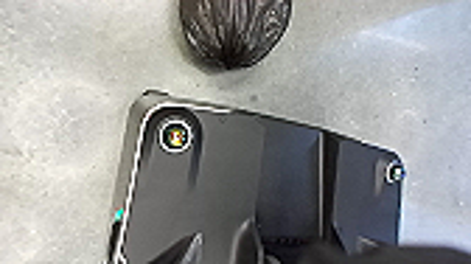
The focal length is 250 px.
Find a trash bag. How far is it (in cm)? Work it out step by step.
Position in the image: (231, 32)
Endpoints: (186, 35), (281, 35)
Apparent size = 281 - 186 = 95 px
Physical size ≈ 23.1 cm
Distance from the camera = focal length × physical size / apparent size = 250 × 23.1 / 95 = 60.8 cm
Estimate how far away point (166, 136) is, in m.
0.41
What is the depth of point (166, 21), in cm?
68.6
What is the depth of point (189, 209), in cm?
43.2
